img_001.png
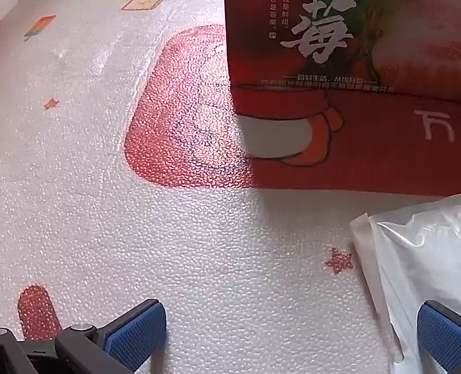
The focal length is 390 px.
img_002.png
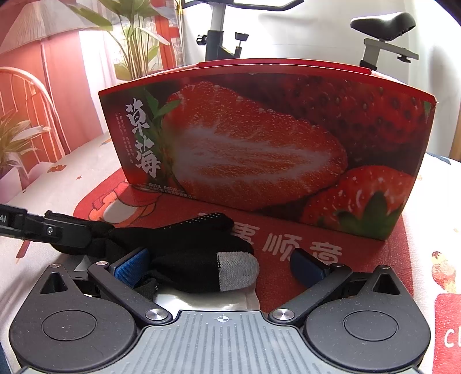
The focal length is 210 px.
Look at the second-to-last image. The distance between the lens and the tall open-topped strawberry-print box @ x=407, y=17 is 0.197 meters.
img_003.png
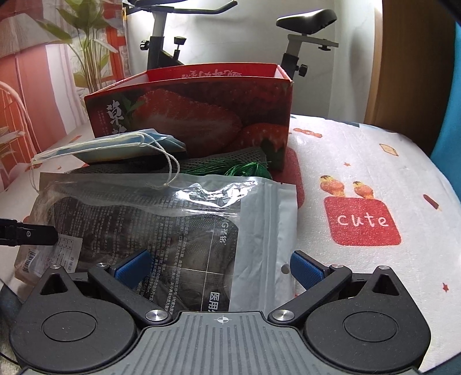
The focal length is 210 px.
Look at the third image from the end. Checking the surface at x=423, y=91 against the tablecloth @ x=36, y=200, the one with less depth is the tablecloth @ x=36, y=200.
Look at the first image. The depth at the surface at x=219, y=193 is 0.199 meters.
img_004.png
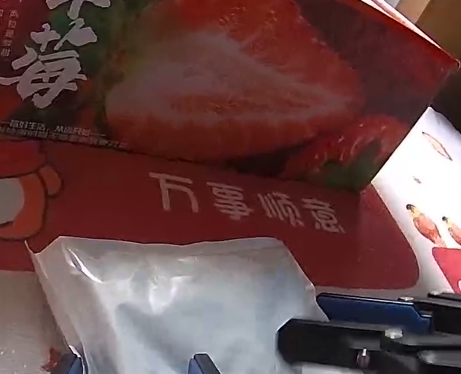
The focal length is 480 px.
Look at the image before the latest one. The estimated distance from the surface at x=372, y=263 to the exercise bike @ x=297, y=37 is 0.836 meters.
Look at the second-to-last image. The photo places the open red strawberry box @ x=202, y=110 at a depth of 0.256 meters.
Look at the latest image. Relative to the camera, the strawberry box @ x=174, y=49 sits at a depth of 0.231 meters.
